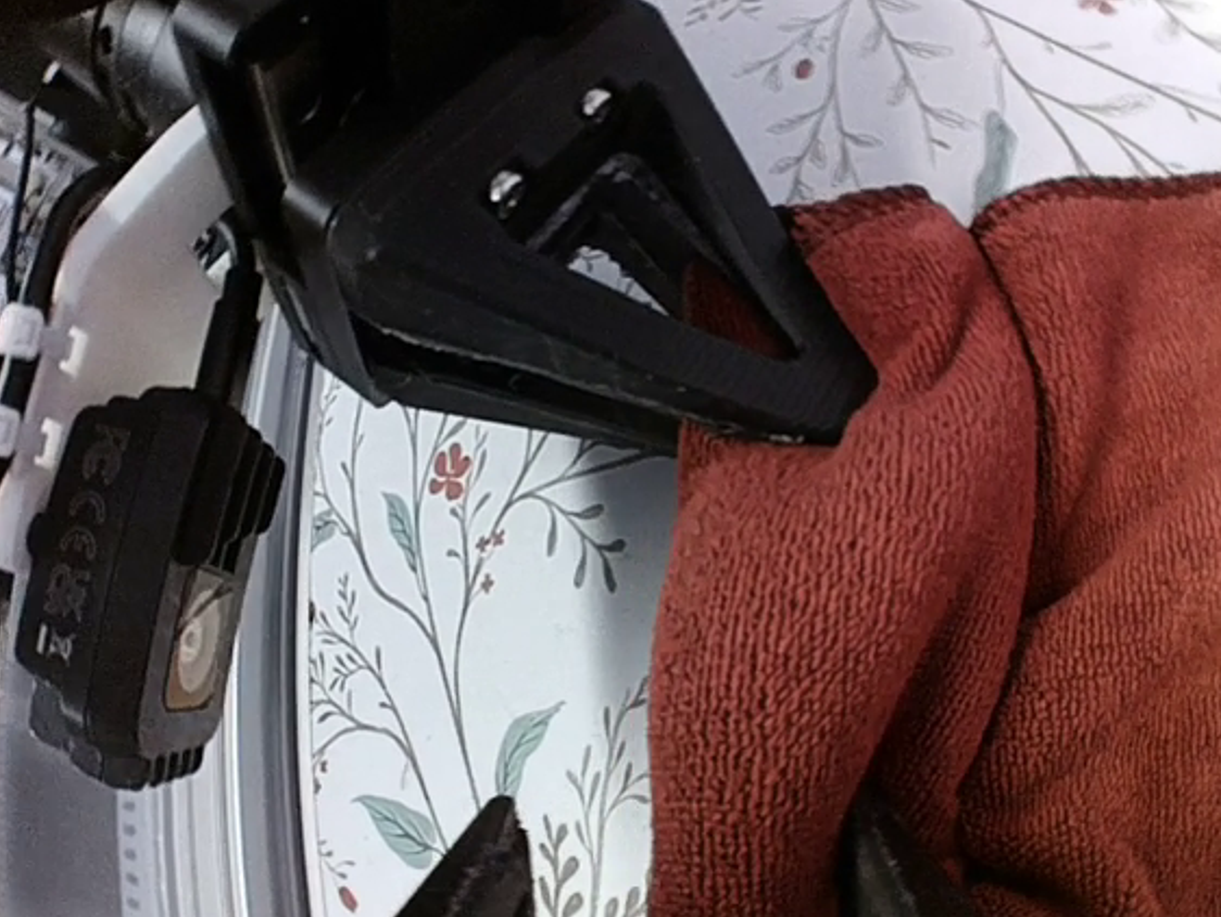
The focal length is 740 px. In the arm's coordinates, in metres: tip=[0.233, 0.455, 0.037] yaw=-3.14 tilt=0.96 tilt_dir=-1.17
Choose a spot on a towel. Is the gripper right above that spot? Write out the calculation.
Towel: pixel (1052, 609)
Going straight down, the gripper lands at: (682, 825)
Offset right in the image ≈ 0.052 m
Offset up in the image ≈ 0.027 m
Image right, in the arm's axes = (cos(yaw), sin(yaw)) = (cos(-3.14), sin(-3.14)) = (-1.000, -0.002)
Image up, in the arm's axes = (-sin(yaw), cos(yaw)) = (0.002, -1.000)
Move = offset right × image right + offset up × image up = 0.052 × (-1.000, -0.002) + 0.027 × (0.002, -1.000) = (-0.052, -0.027) m
New position = tip + move = (0.233, 0.455) + (-0.052, -0.027) = (0.181, 0.428) m
Length of the move = √((-0.052)² + (-0.027)²) = 0.059 m
Lined up (within 0.02 m)? 0.059 ≥ 0.02, so no
